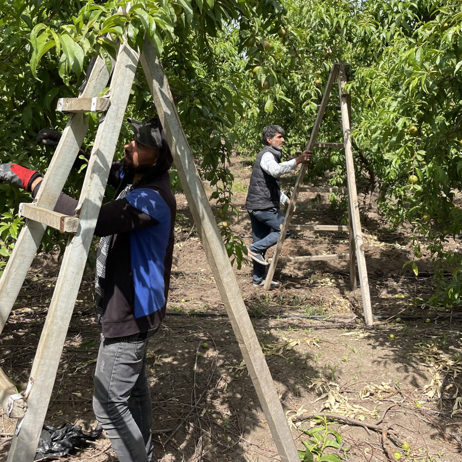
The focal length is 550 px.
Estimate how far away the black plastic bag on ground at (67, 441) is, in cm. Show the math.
Opposite edges: (39, 441), (100, 433)
Physical size ~ 33.6 cm
Size in the image = sqrt((100 - 39)**2 + (441 - 433)**2) = 62 px
Depth = focal length * physical size / size in the image = 550 * 33.6 / 62 = 298.1 cm
